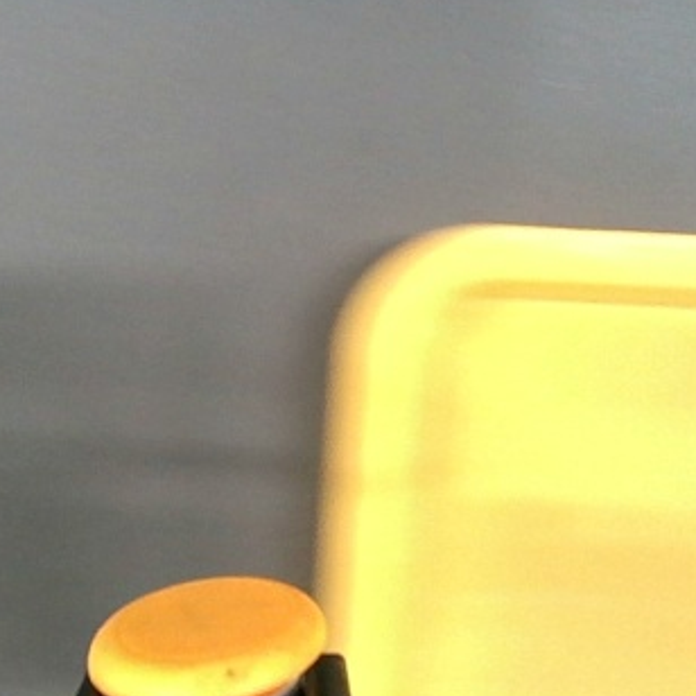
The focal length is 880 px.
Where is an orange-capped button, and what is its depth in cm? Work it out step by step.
Pixel: (206, 651)
Endpoints: (90, 673), (327, 626)
Size in the image = √((327 − 90)² + (673 − 626)²) = 242 px
Actual size ≈ 3.9 cm
Distance from the camera = focal length × actual size / size in the image = 880 × 3.9 / 242 = 14.2 cm
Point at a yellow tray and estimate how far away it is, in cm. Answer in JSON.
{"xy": [401, 383], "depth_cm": 24.4}
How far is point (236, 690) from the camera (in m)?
0.129
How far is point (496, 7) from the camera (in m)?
0.240
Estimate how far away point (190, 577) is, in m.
0.299
